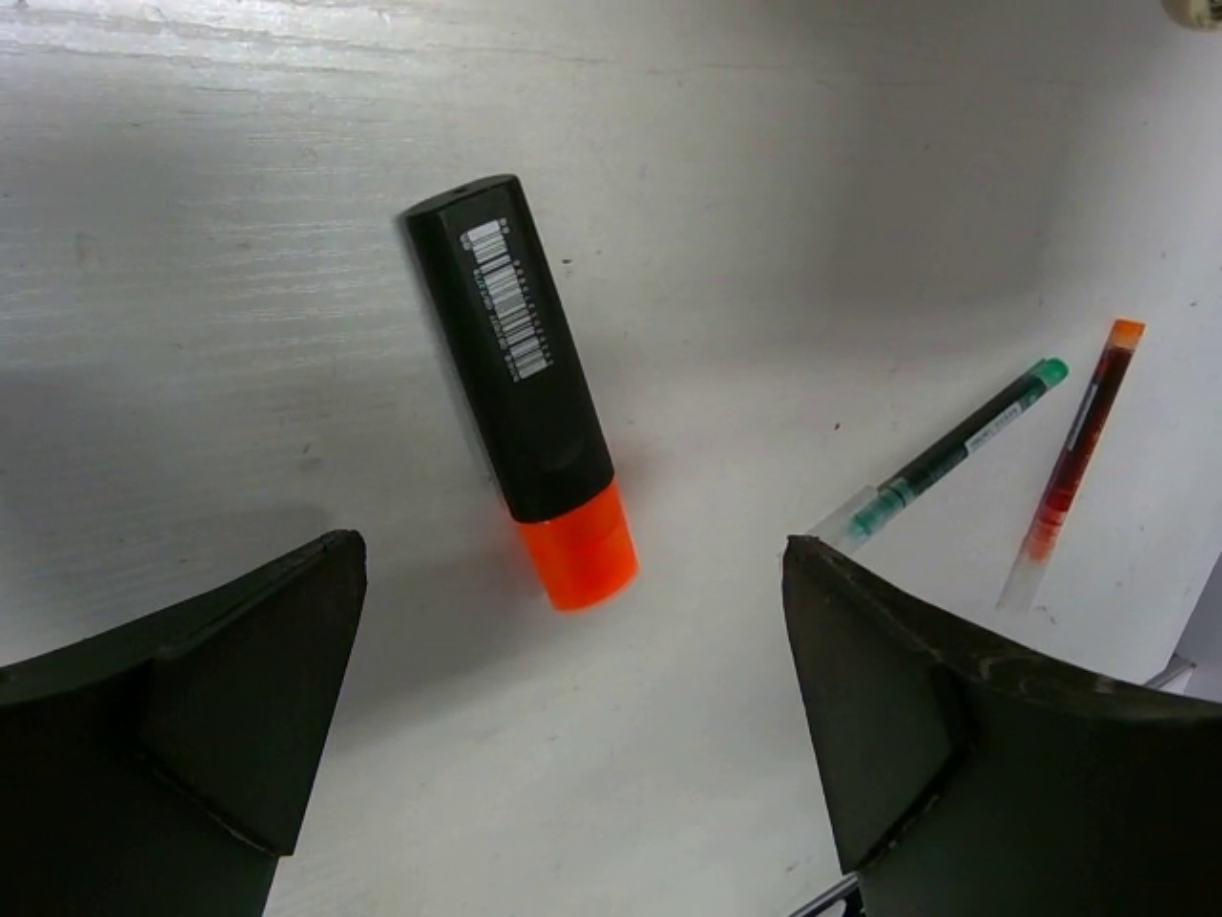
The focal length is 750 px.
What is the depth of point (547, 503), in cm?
17.3
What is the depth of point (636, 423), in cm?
19.7
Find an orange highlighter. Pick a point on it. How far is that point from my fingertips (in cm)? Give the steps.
Where the fingertips would meet: at (569, 550), depth ≈ 14.9 cm
Orange highlighter: at (520, 392), depth ≈ 15.9 cm
Ahead = object depth − fingertip depth = 15.9 − 14.9 = 1.0 cm
Right of the fingertips ≈ -1.1 cm
Down from the fingertips ≈ -3.2 cm
Total distance = √(ahead² + right² + down²) = √(1.0² + (-1.1)² + (-3.2)²) = 3.5 cm
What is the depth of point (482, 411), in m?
0.162
